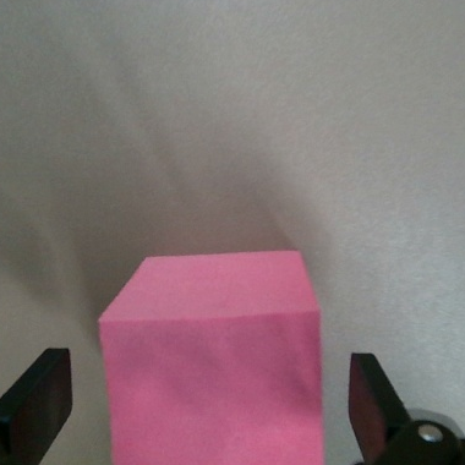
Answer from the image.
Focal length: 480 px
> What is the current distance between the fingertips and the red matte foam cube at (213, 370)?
0.04 m
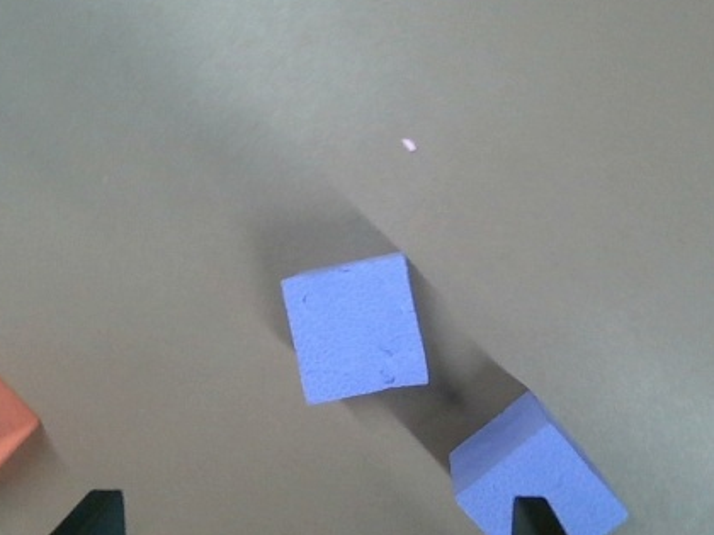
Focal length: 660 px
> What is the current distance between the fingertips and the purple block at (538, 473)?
0.17 m
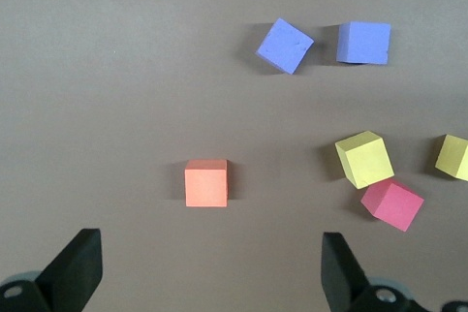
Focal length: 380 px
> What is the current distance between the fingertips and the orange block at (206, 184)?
0.41 m
